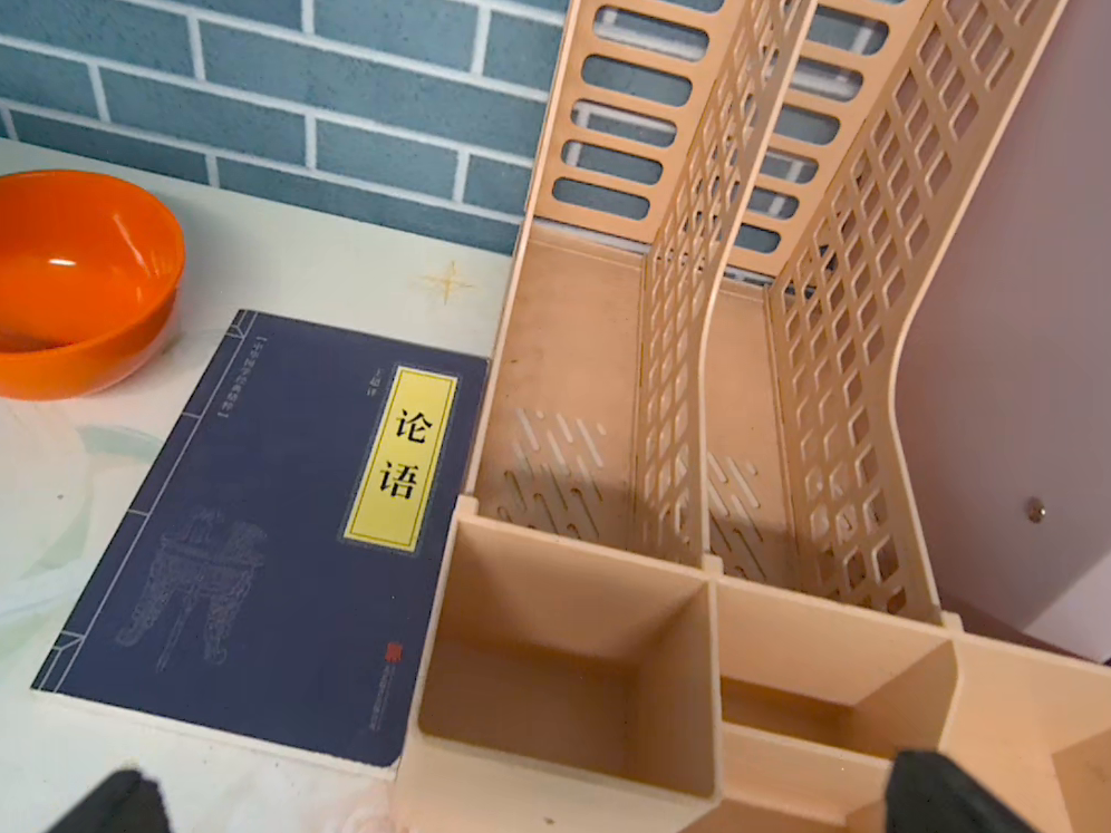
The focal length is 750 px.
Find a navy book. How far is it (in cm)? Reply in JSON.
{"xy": [247, 622], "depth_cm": 29.0}
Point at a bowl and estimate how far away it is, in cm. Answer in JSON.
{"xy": [31, 273], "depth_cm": 34.8}
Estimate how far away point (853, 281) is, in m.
0.379
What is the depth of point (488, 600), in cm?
26.8
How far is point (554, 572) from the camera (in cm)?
24.9
